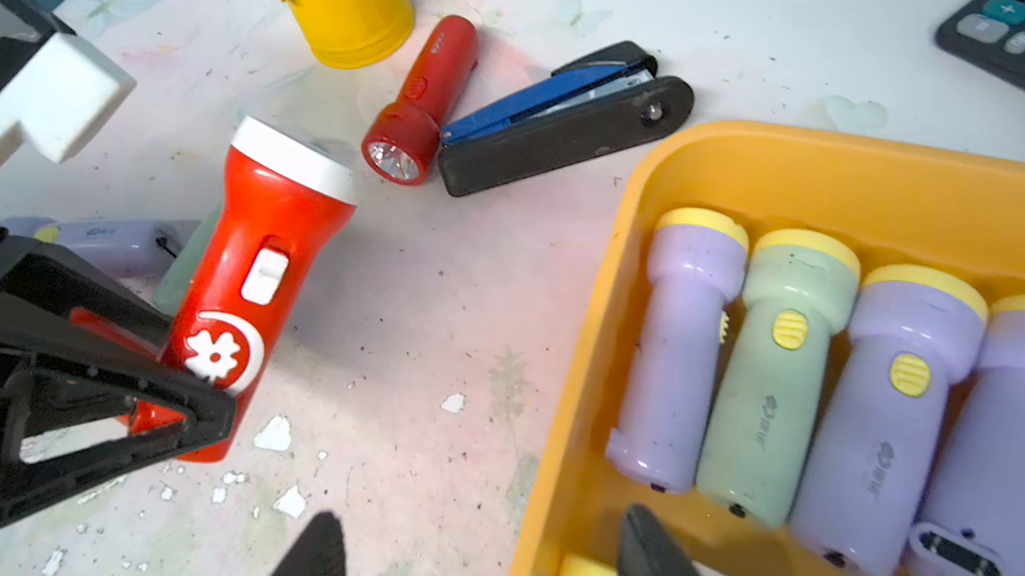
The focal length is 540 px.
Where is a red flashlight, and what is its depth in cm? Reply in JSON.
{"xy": [402, 137], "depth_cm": 34.1}
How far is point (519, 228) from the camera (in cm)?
34.5
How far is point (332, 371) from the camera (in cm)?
31.7
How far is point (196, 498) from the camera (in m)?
0.292
